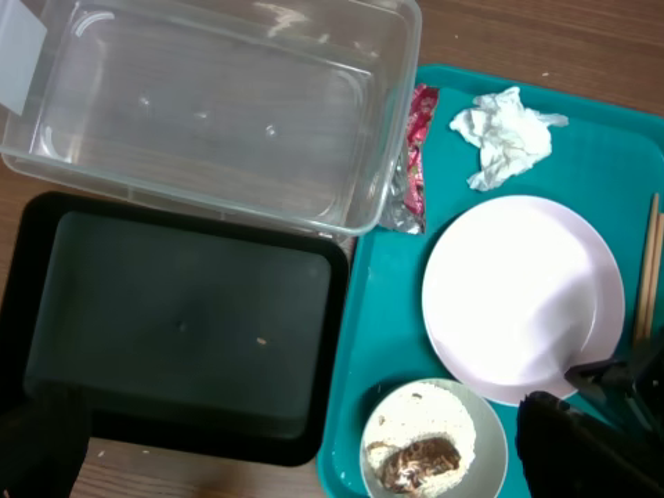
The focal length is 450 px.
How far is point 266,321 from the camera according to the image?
1.307ft

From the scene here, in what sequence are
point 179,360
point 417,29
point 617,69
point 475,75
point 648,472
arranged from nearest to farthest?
point 648,472
point 417,29
point 179,360
point 475,75
point 617,69

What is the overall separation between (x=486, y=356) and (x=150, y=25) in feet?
1.43

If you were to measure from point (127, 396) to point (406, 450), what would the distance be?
24.5cm

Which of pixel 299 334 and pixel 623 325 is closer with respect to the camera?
pixel 299 334

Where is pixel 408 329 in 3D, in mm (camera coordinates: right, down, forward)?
(70, 74, 416)

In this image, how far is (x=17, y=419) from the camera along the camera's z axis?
0.07 meters

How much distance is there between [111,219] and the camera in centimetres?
38.9

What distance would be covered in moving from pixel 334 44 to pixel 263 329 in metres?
0.27

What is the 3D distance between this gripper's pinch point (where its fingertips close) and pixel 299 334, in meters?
0.31

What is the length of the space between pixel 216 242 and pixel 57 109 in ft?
0.62

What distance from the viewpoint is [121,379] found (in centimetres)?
37.9

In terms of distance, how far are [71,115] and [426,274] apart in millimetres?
353

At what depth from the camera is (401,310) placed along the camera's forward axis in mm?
416

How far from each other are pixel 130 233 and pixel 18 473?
349mm

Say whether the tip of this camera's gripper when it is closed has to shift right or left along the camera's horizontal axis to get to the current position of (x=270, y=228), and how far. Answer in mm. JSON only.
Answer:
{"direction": "left", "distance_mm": 48}

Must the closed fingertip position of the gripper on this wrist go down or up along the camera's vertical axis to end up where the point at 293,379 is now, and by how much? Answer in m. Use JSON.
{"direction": "down", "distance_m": 0.082}

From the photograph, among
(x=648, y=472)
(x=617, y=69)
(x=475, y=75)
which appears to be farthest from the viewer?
(x=617, y=69)

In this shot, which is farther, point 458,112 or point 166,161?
point 458,112

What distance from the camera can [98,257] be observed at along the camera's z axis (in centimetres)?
38.5

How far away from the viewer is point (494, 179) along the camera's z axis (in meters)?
0.43

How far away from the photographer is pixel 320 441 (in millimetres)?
376

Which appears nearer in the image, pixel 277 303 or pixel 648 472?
pixel 648 472

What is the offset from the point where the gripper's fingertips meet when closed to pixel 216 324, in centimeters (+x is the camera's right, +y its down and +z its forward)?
(-9.6, 3.3, 29.8)

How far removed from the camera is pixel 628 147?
45.8 cm

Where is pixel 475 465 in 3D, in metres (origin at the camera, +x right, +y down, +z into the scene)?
(0.123, 0.187, 0.392)

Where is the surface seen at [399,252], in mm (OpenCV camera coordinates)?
(61, 3, 420)
